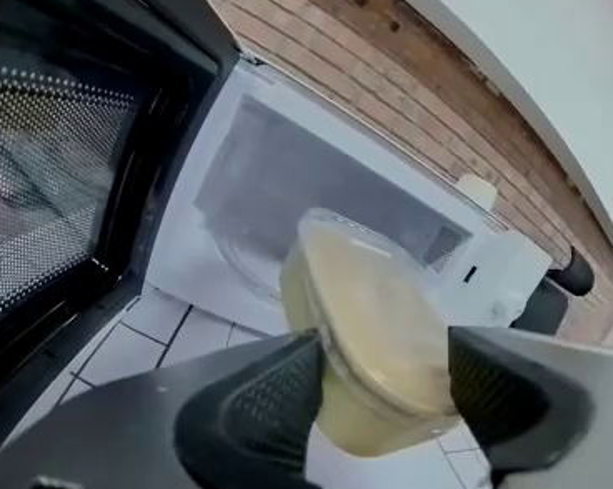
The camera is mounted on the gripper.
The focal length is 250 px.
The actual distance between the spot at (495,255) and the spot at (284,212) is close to 37.1 centimetres.
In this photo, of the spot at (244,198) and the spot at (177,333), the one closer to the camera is the spot at (177,333).
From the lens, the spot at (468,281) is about 27.0 centimetres away.
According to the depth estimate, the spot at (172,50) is 10.8 centimetres from the camera.
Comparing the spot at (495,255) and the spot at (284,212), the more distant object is the spot at (284,212).
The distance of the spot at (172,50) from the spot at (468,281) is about 35.2 centimetres.
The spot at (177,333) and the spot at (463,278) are 32.0 centimetres apart.
